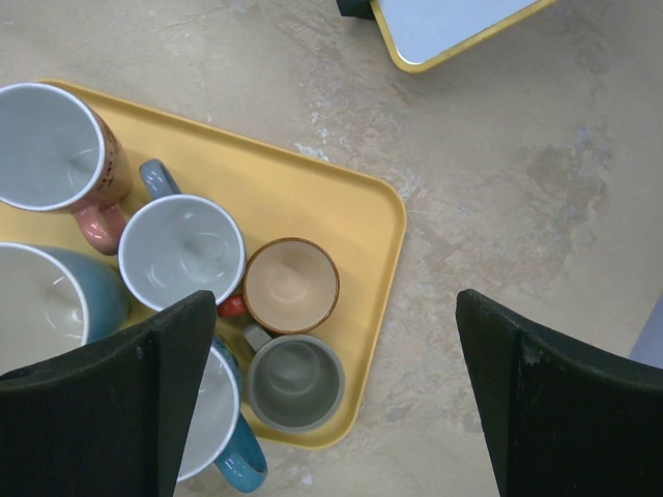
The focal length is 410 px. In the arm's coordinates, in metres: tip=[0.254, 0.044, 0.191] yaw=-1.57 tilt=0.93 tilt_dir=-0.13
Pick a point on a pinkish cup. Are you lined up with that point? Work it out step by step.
Pinkish cup: pixel (63, 161)
Spot straight below the gripper: (300, 280)
Error right in the image ~ -0.164 m
Error up in the image ~ 0.084 m
Image right, in the arm's axes = (cos(yaw), sin(yaw)) = (cos(-1.57), sin(-1.57)) = (0.001, -1.000)
Image up, in the arm's axes = (-sin(yaw), cos(yaw)) = (1.000, 0.001)
Move = error right * image right + error up * image up = -0.164 * (0.001, -1.000) + 0.084 * (1.000, 0.001) = (0.084, 0.164) m
Target = tip + move = (0.254, 0.044) + (0.084, 0.164) = (0.338, 0.208) m
Distance to move = sqrt(0.084**2 + 0.164**2) = 0.184 m
Lined up (within 0.02 m)? 0.184 >= 0.02, so no
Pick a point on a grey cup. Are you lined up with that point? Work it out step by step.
Grey cup: pixel (295, 388)
Spot straight below the gripper: (300, 280)
Error right in the image ~ -0.003 m
Error up in the image ~ -0.084 m
Image right, in the arm's axes = (cos(yaw), sin(yaw)) = (cos(-1.57), sin(-1.57)) = (0.001, -1.000)
Image up, in the arm's axes = (-sin(yaw), cos(yaw)) = (1.000, 0.001)
Move = error right * image right + error up * image up = -0.003 * (0.001, -1.000) + (-0.084) * (1.000, 0.001) = (-0.084, 0.003) m
Target = tip + move = (0.254, 0.044) + (-0.084, 0.003) = (0.170, 0.047) m
Distance to move = sqrt((-0.084)**2 + 0.003**2) = 0.084 m
Lined up (within 0.02 m)? 0.084 >= 0.02, so no
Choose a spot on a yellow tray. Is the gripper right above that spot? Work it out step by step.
Yellow tray: pixel (280, 192)
Spot straight below the gripper: (300, 280)
Error right in the image ~ -0.015 m
Error up in the image ~ 0.070 m
Image right, in the arm's axes = (cos(yaw), sin(yaw)) = (cos(-1.57), sin(-1.57)) = (0.001, -1.000)
Image up, in the arm's axes = (-sin(yaw), cos(yaw)) = (1.000, 0.001)
Move = error right * image right + error up * image up = -0.015 * (0.001, -1.000) + 0.070 * (1.000, 0.001) = (0.070, 0.015) m
Target = tip + move = (0.254, 0.044) + (0.070, 0.015) = (0.324, 0.059) m
Distance to move = sqrt(0.070**2 + 0.015**2) = 0.072 m
Lined up (within 0.02 m)? 0.072 >= 0.02, so no
